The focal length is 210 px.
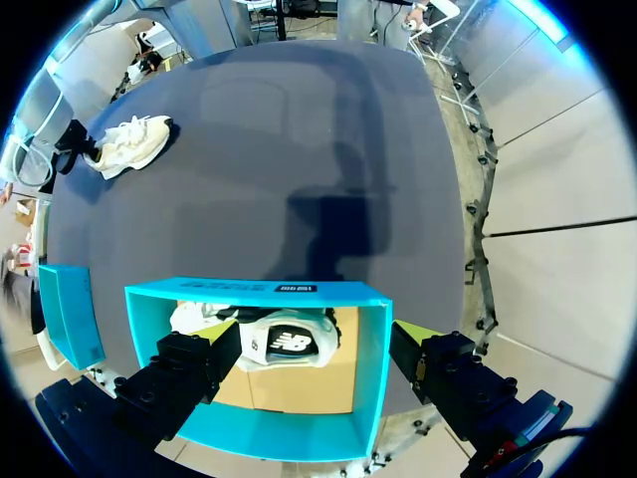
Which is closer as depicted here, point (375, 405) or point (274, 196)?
point (375, 405)

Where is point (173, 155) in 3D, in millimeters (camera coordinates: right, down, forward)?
(-322, -199, 364)

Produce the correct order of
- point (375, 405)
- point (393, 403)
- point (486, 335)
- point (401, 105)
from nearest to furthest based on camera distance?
point (375, 405)
point (393, 403)
point (401, 105)
point (486, 335)

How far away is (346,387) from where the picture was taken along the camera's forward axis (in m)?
0.344

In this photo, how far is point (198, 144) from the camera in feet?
1.199

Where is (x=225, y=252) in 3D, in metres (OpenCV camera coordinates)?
(-0.166, 0.015, 0.357)

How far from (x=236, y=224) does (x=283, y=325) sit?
0.633 feet

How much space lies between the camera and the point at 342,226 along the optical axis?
363 mm

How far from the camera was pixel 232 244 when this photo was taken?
35.8cm

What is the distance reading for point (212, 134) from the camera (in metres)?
0.367

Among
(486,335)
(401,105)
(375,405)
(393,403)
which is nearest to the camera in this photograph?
(375,405)

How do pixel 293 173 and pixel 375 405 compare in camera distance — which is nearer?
pixel 375 405

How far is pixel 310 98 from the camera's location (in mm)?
375

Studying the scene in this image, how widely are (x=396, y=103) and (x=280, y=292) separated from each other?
46.5 centimetres

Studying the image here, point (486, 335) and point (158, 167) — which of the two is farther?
point (486, 335)

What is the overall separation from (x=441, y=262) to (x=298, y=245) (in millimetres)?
281

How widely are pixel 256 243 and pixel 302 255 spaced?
83 mm

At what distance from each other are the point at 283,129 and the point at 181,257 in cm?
32.3

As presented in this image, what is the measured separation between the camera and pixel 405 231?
1.198 feet

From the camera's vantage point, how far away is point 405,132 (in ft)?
1.233

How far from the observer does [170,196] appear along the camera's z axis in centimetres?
36.0

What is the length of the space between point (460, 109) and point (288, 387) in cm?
214.5

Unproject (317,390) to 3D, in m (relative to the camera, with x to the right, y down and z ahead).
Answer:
(0.001, 0.289, 0.342)
